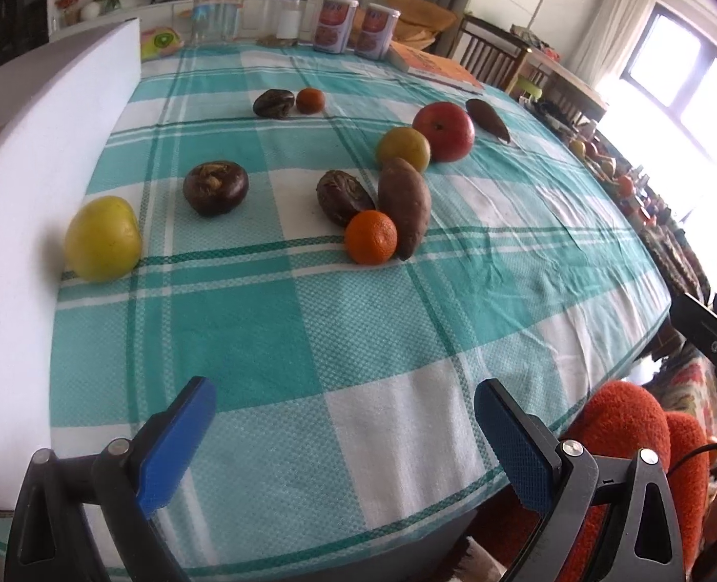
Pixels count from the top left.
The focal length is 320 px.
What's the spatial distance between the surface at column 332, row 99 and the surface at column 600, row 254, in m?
Approx. 0.402 meters.
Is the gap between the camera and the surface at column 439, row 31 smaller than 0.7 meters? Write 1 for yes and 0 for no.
0
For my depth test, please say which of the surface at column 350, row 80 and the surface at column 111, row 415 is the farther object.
The surface at column 350, row 80.
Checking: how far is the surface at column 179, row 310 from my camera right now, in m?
Approx. 0.152 meters.
